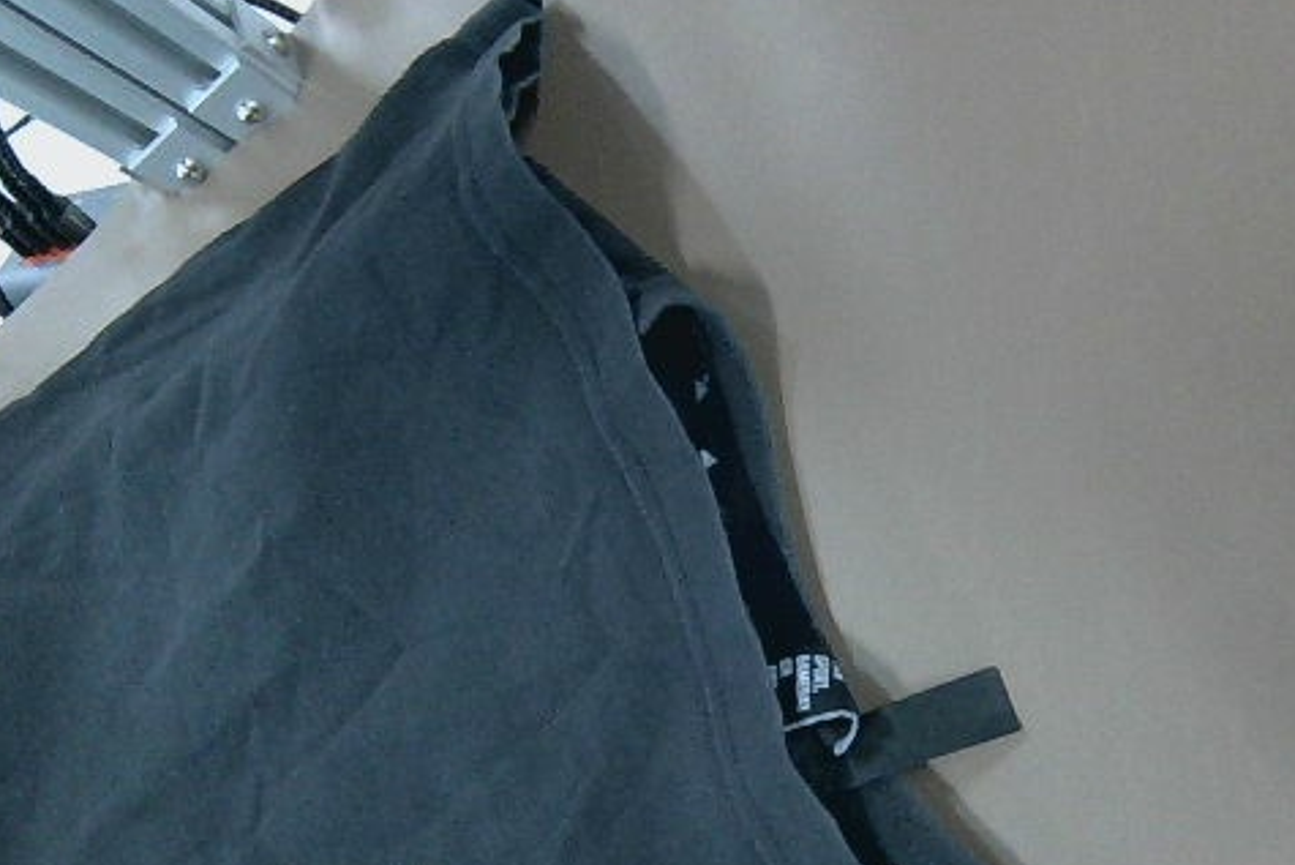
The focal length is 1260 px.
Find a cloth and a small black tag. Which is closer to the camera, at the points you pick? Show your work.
Cloth: at (295, 653), depth ~ 38.7 cm
Small black tag: at (933, 719), depth ~ 28.4 cm
Compare the depths: 28.4 < 38.7
Closer to the camera: small black tag
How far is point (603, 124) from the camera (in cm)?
38.4
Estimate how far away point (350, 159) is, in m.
0.408
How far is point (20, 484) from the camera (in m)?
0.483
